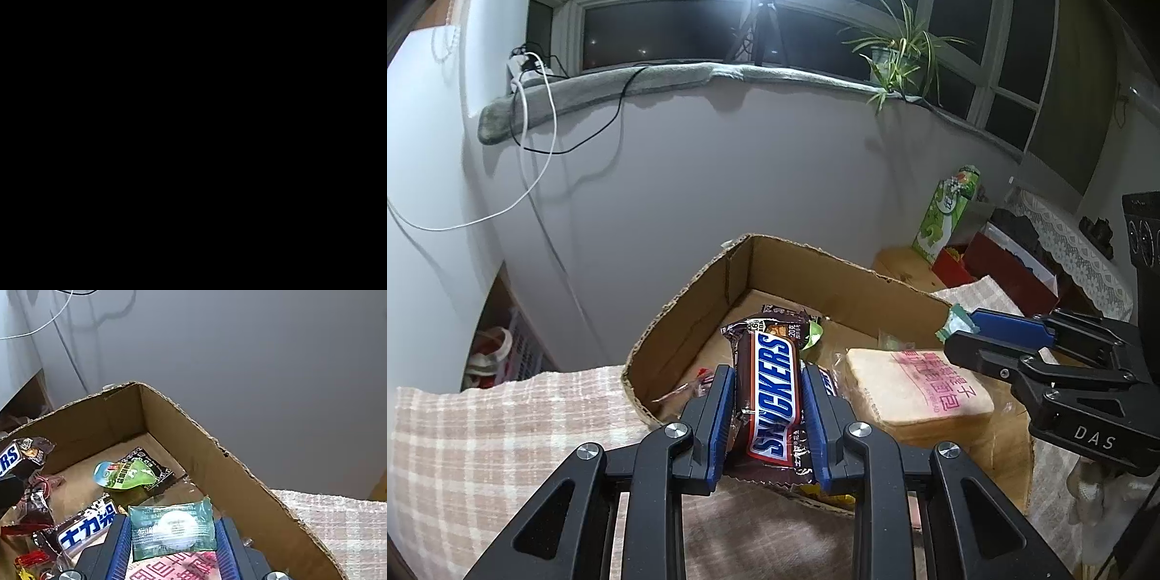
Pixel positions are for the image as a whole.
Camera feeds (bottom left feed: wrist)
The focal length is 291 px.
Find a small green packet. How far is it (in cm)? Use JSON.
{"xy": [171, 528], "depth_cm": 11.8}
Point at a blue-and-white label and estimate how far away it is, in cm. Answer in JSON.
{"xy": [88, 524], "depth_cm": 18.8}
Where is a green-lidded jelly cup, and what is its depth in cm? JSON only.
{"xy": [121, 473], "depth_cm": 22.8}
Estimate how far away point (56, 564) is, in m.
0.17
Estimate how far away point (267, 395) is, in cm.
58.7
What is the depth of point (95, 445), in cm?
27.7
